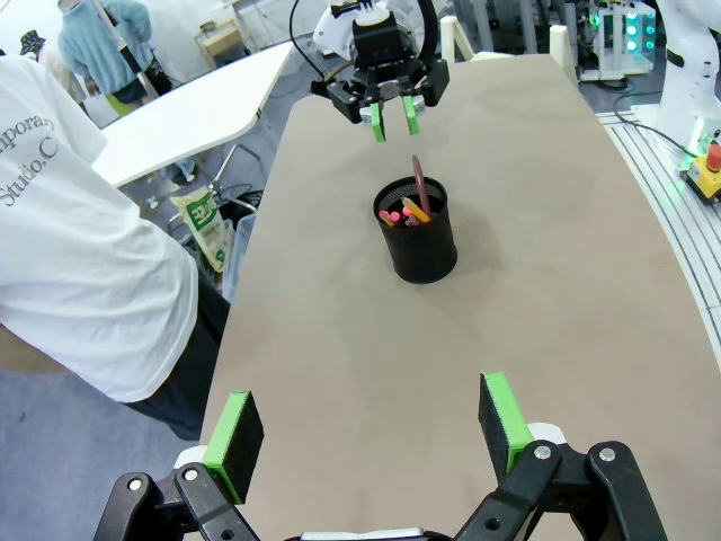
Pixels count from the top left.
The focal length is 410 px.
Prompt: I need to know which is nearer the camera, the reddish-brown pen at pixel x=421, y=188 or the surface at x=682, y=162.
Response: The reddish-brown pen at pixel x=421, y=188

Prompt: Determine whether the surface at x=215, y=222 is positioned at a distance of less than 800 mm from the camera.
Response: No

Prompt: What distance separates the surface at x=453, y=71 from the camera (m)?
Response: Around 0.786 m

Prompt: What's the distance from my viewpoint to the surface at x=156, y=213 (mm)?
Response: Around 2749 mm

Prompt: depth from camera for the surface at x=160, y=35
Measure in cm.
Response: Around 363.6 cm

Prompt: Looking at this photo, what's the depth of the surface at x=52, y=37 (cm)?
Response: Around 247.7 cm

